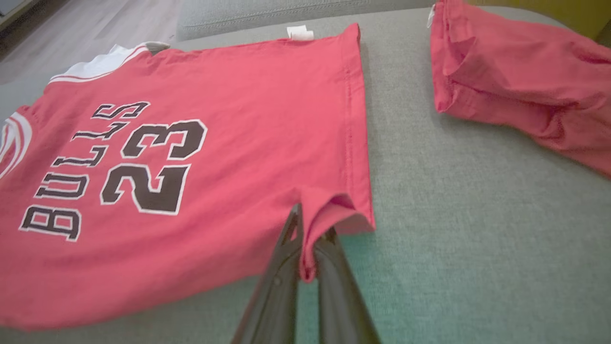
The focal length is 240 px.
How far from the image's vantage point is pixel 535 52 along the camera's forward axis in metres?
0.176

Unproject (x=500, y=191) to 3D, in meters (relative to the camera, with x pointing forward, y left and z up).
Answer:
(0.162, -0.136, -0.001)

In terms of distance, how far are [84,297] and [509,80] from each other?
324mm

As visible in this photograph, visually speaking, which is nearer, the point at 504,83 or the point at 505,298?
the point at 505,298

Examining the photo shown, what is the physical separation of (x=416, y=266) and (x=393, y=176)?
65 mm

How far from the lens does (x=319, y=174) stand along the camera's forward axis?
17.2cm

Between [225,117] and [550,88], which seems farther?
[225,117]

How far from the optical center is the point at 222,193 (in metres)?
0.175

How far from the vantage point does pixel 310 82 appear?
8.80 inches

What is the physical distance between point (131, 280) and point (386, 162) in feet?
0.635

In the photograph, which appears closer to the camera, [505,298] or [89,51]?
[505,298]

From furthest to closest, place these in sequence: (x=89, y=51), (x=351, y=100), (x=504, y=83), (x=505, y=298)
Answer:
(x=89, y=51) > (x=351, y=100) > (x=504, y=83) > (x=505, y=298)

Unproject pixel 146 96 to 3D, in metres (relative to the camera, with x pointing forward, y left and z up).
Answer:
(0.248, 0.172, 0.102)

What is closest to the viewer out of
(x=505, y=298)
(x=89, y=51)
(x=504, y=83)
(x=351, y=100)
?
(x=505, y=298)

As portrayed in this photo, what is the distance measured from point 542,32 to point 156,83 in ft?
1.267

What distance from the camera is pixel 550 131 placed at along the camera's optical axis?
0.159 meters

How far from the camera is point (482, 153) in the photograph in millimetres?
177

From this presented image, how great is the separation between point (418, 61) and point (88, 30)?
2.095 meters

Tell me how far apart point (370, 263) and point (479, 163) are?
0.371 ft

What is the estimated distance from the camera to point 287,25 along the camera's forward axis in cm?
32.6

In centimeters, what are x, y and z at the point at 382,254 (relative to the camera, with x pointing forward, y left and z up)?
(15.1, -4.9, -4.1)

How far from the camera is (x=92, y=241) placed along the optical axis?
17.1 cm

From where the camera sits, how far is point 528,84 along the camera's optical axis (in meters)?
0.158
